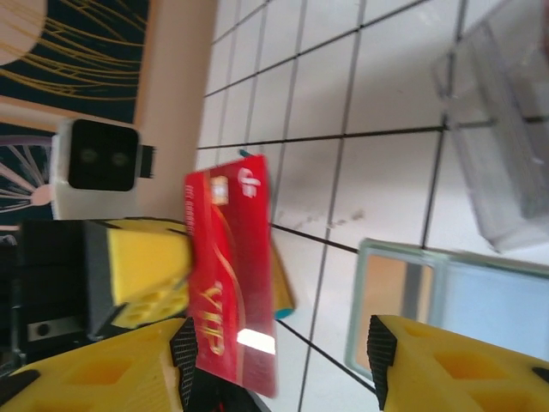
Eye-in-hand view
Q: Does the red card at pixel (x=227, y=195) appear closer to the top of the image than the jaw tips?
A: yes
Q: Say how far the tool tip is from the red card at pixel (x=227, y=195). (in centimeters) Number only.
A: 6.0
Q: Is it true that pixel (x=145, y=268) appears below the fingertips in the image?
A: no
